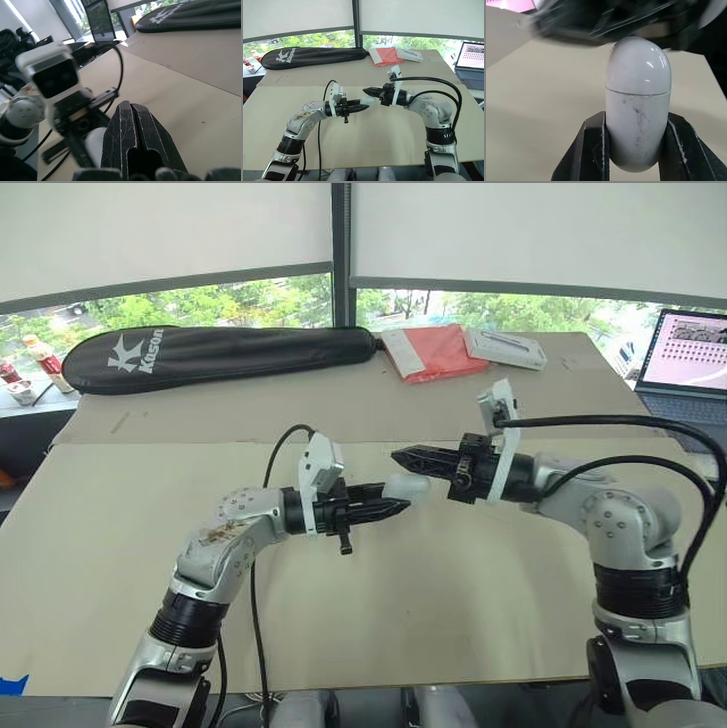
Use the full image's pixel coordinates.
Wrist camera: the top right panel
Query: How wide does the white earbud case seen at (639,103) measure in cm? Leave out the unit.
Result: 1.9
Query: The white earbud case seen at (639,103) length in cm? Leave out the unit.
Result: 4.3
